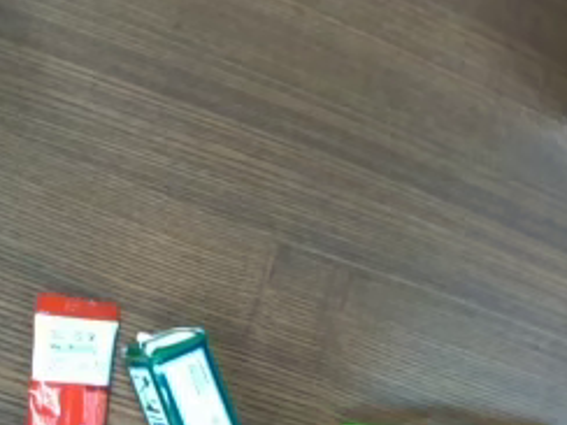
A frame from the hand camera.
From this vantage point, how far off is pixel (142,335) (cm)?
27.1 centimeters
For this image, is pixel (173,249) less than 50 centimeters away from the camera? Answer yes or no.
yes
Distance of pixel (449,84) from the lens (cm)?
38.8 centimeters
Work out which of pixel (505,214) and pixel (17,205) is closer to the camera.
pixel (17,205)
